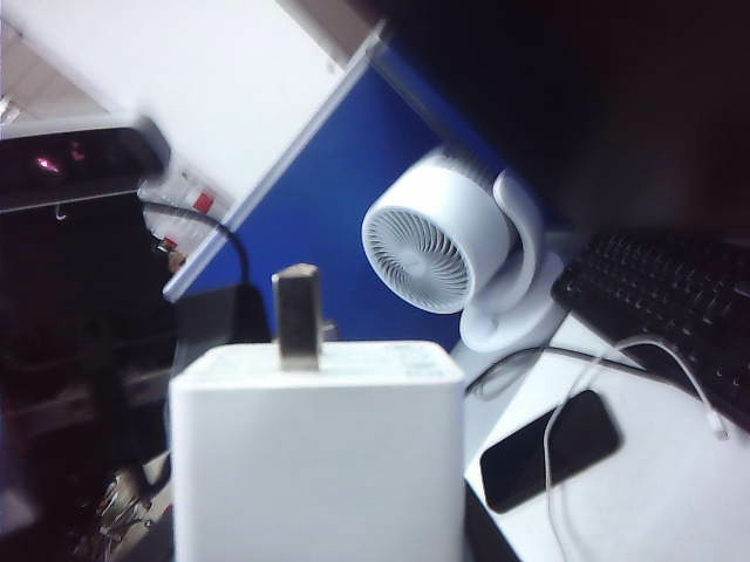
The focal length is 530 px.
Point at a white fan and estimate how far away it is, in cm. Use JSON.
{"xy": [440, 246], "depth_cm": 67.5}
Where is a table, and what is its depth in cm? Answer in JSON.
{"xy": [656, 505], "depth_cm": 44.9}
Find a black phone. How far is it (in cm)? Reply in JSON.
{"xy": [574, 441], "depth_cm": 53.3}
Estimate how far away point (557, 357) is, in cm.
61.4
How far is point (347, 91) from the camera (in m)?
0.763
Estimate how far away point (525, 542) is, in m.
0.084
